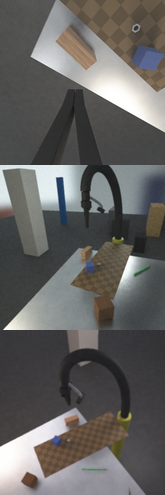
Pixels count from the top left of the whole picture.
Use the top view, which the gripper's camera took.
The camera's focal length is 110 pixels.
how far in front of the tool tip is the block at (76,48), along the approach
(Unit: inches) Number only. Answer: 5.8
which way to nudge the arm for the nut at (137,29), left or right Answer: right
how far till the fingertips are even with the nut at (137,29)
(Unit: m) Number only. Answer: 0.193
